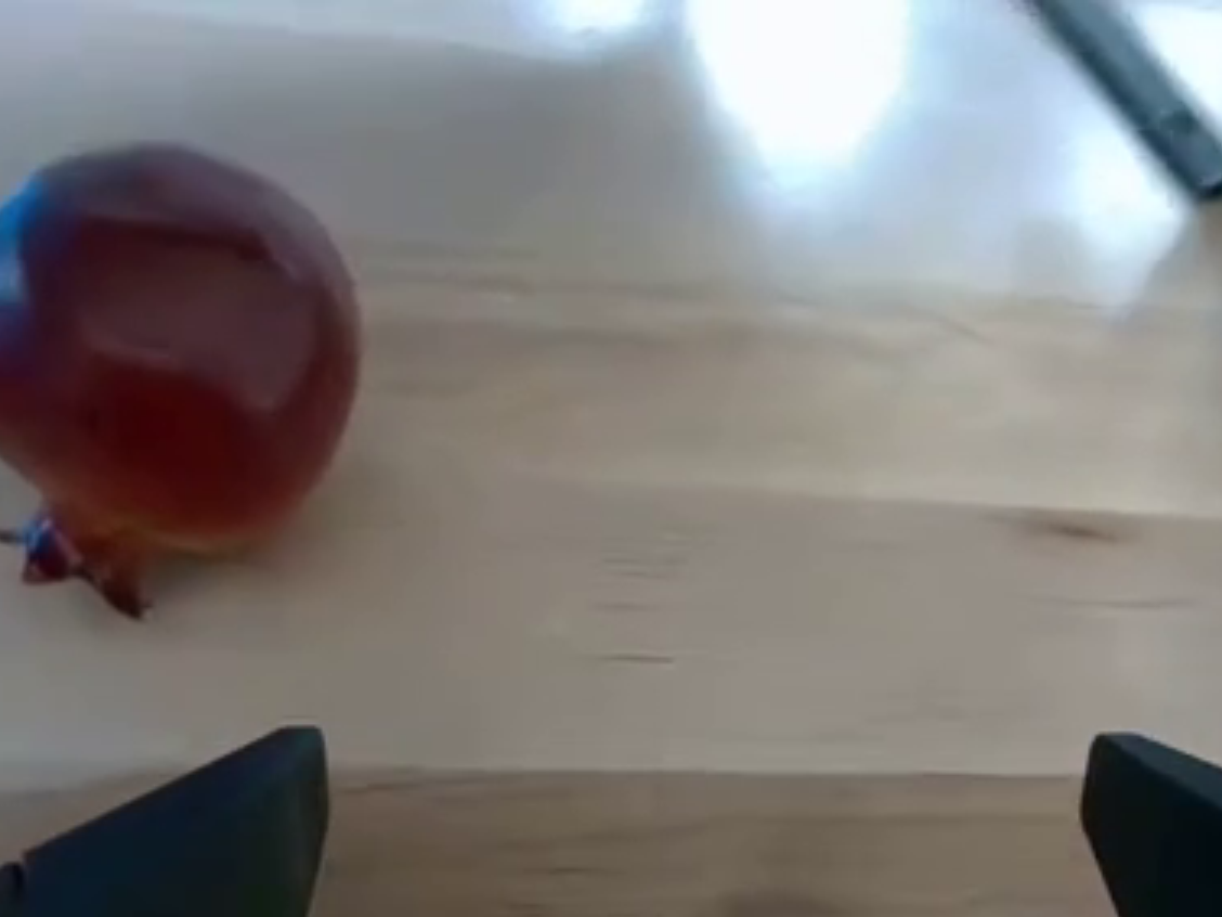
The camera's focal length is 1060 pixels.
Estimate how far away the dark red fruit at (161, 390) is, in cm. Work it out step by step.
Physical size ~ 4.6 cm
Edges: (31, 178), (254, 540)
Size in the image = sqrt((254 - 31)**2 + (540 - 178)**2) = 425 px
Distance from the camera = focal length * physical size / size in the image = 1060 * 4.6 / 425 = 11.5 cm
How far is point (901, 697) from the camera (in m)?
0.15
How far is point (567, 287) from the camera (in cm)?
17.5
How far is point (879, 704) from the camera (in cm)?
15.4
